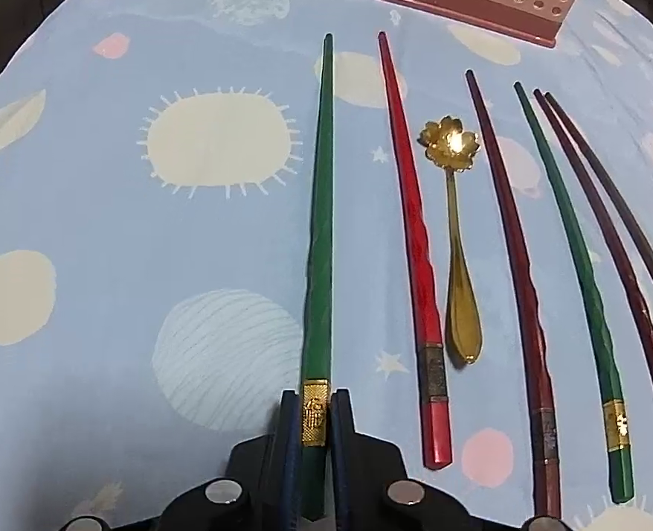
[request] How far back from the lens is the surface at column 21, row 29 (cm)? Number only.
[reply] 26.1
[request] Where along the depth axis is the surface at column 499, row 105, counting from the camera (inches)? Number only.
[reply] 9.3
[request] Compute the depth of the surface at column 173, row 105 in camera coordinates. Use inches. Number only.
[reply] 7.3
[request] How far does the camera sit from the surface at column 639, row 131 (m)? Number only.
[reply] 0.272
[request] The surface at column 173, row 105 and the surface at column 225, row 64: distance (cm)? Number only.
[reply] 4.0
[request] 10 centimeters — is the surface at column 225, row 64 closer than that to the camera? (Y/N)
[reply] N
